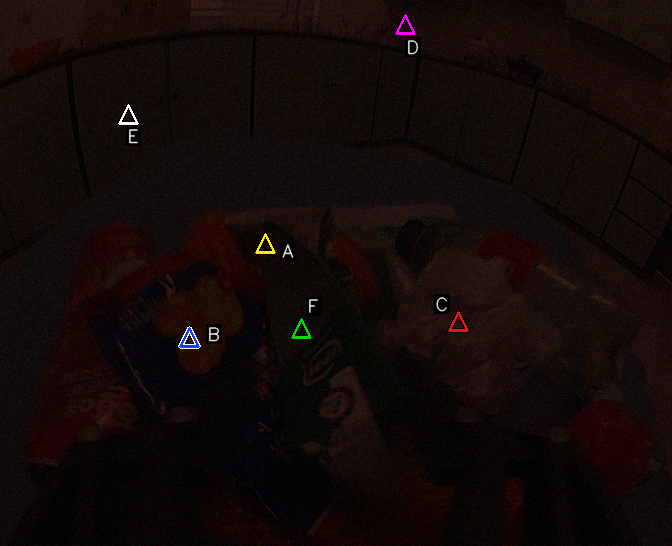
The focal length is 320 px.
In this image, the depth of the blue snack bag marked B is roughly 11.9 cm.
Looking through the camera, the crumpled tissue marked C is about 12.5 cm away.
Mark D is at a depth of 230.6 cm.
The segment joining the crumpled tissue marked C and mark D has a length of 329.8 cm.
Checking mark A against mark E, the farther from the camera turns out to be mark E.
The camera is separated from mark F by 11.1 cm.
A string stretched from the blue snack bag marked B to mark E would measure 141.8 cm.
